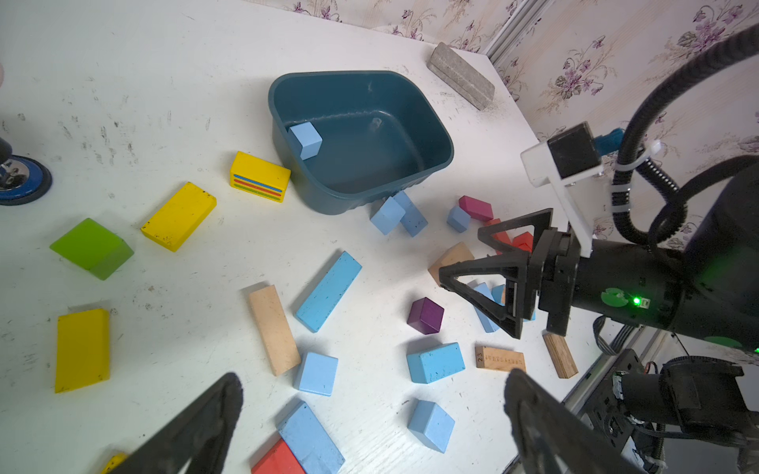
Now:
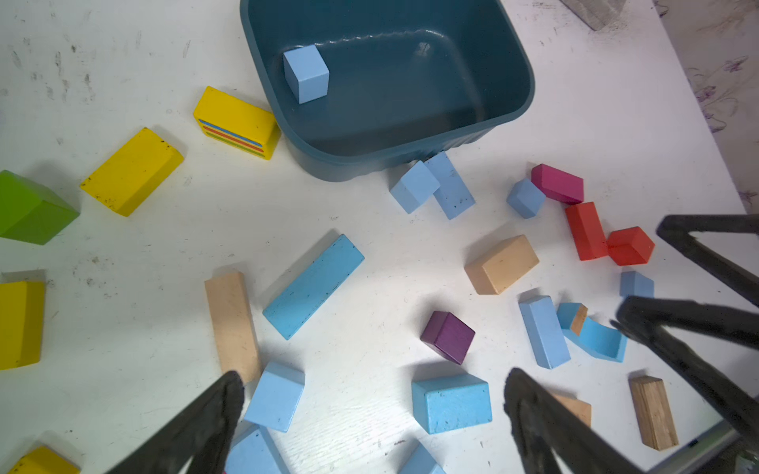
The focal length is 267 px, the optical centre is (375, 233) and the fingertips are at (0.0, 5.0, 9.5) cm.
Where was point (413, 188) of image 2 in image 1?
[389, 215]
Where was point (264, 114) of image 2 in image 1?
[281, 168]
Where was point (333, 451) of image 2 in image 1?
[359, 416]
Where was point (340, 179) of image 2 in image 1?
[337, 212]
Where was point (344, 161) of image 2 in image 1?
[348, 197]
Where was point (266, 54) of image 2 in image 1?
[283, 126]
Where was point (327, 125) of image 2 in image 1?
[326, 174]
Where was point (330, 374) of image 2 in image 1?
[348, 358]
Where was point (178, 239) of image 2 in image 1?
[218, 266]
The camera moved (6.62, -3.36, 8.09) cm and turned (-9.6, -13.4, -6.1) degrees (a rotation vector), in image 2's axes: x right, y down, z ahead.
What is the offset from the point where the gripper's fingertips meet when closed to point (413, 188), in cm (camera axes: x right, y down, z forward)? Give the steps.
Match in image 1: (389, 215)
Lens distortion: small
Without the rotation = (389, 215) rotated by (9.6, 13.4, 6.1) degrees = (459, 172)
Shift in x = 459 - 413 = 46 px
Pixels from centre = 459 - 375 = 84 px
Depth = (focal length · move right - pixels from centre · move ahead) / shift = (267 · 6.62 - 84 · 8.09) / 46 = (1767.54 - 679.56) / 46 = 1087.98 / 46 = 23.7 cm
Right of the camera ≈ 3.5 cm
Down from the camera ≈ -3.7 cm
Offset = (right, down, depth) - fingertips = (3.5, -3.7, 23.7) - (0.0, 5.0, 9.5) = (3.5, -8.7, 14.2) cm
Between the fingers? no
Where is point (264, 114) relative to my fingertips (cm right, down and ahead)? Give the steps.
Match in image 1: (281, 168)
Lens distortion: small
Without the rotation = (281, 168) rotated by (9.6, 13.4, 6.1) degrees = (353, 116)
Shift in x = 353 - 264 = 89 px
Pixels from centre = 353 - 375 = -22 px
Depth = (focal length · move right - pixels from centre · move ahead) / shift = (267 · 6.62 - (-22) · 8.09) / 89 = (1767.54 - (-177.98)) / 89 = 1945.52 / 89 = 21.9 cm
Right of the camera ≈ -9.1 cm
Down from the camera ≈ -9.1 cm
Offset = (right, down, depth) - fingertips = (-9.1, -9.1, 21.9) - (0.0, 5.0, 9.5) = (-9.1, -14.1, 12.4) cm
Between the fingers? no
